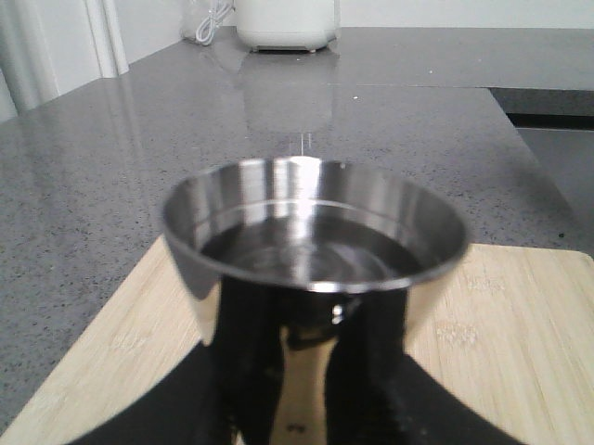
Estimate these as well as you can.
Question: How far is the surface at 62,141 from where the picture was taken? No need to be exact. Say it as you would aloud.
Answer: fifty-one centimetres

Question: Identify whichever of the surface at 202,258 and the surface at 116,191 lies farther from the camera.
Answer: the surface at 116,191

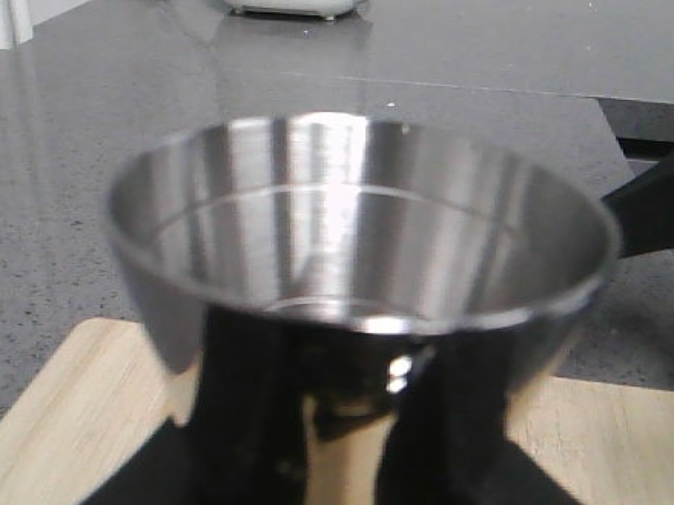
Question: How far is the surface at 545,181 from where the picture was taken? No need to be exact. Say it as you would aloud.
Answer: eleven centimetres

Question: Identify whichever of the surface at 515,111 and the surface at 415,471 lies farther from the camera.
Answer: the surface at 515,111

